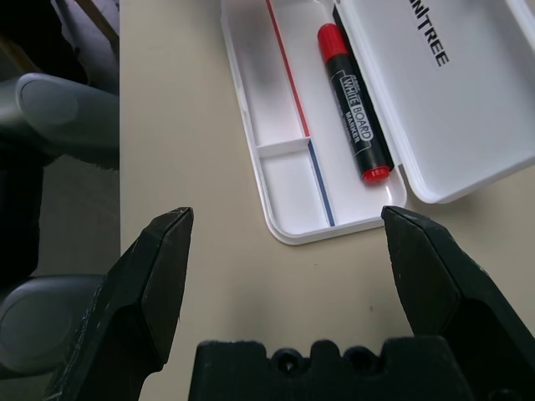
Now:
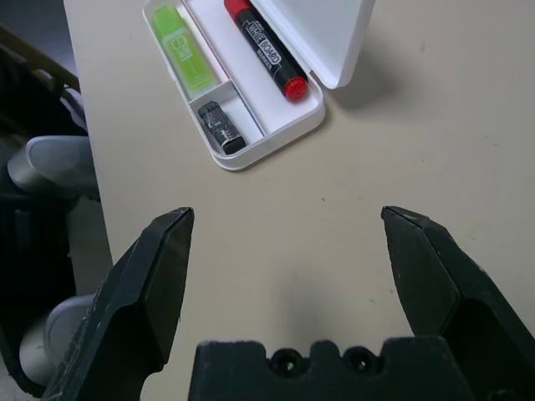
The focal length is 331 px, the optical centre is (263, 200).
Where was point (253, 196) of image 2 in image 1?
[301, 283]
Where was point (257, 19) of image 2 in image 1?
[355, 74]
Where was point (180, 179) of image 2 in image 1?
[223, 232]
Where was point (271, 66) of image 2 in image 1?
[358, 140]
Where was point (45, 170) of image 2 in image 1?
[33, 118]
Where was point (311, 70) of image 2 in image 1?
[401, 164]
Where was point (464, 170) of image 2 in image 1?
hidden
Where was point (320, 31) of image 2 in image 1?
[432, 135]
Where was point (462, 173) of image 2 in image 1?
hidden
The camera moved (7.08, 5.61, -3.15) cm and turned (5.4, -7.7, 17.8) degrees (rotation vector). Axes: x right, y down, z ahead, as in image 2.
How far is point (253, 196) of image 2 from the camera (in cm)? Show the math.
Match in image 1: (301, 283)
Lens distortion: small
Corrected for the turn = (301, 283) rotated by (-5.4, 7.7, -17.8) degrees = (378, 296)
Shift in x = 378 - 253 = 125 px
Pixels from centre = 378 - 263 = 115 px
Depth = (focal length * move right - pixels from centre * move ahead) / shift = (331 * 7.08 - 115 * (-3.15)) / 125 = (2343.48 - (-362.25)) / 125 = 2705.73 / 125 = 21.6 cm
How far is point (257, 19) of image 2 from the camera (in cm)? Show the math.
Match in image 1: (355, 74)
Lens distortion: small
Corrected for the turn = (355, 74) rotated by (-5.4, 7.7, -17.8) degrees = (361, 75)
Shift in x = 361 - 257 = 104 px
Pixels from centre = 361 - 263 = 98 px
Depth = (focal length * move right - pixels from centre * move ahead) / shift = (331 * 7.08 - 98 * (-3.15)) / 104 = (2343.48 - (-308.7)) / 104 = 2652.18 / 104 = 25.5 cm
